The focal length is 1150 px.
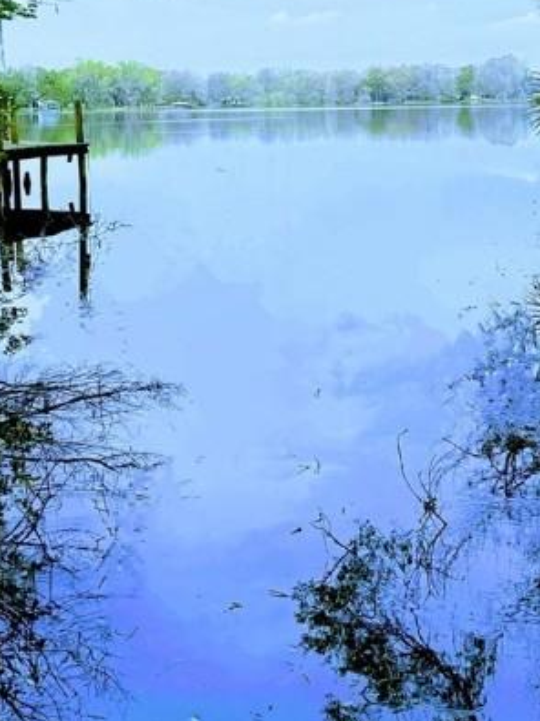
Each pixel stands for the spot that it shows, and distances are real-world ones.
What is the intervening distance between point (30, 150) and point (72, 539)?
11.5 meters

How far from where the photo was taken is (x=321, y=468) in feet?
15.9

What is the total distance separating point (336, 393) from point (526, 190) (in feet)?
38.0

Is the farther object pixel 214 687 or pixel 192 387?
pixel 192 387

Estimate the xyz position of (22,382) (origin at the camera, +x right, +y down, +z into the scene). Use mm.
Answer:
(-1278, 107, 6003)

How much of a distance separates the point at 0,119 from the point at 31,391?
8640mm

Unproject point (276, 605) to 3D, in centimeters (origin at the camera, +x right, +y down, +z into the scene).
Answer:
(2, 73, 356)

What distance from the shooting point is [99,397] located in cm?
584

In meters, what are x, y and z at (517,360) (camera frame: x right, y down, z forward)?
(1.37, 0.00, 6.40)

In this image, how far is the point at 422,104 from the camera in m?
71.0

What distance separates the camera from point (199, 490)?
462 cm

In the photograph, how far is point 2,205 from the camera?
47.0ft

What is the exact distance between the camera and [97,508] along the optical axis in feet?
14.3

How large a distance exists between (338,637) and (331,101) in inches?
2340

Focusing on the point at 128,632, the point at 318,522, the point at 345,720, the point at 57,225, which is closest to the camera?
the point at 345,720

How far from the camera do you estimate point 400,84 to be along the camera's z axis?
168 ft

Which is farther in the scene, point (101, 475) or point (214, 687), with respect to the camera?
point (101, 475)

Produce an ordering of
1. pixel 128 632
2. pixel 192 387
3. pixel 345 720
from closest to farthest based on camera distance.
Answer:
1. pixel 345 720
2. pixel 128 632
3. pixel 192 387

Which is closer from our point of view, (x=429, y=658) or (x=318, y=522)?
(x=429, y=658)

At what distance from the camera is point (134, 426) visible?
213 inches

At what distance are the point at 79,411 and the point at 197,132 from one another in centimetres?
4021

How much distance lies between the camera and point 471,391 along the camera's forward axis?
232 inches

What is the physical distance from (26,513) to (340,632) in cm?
137
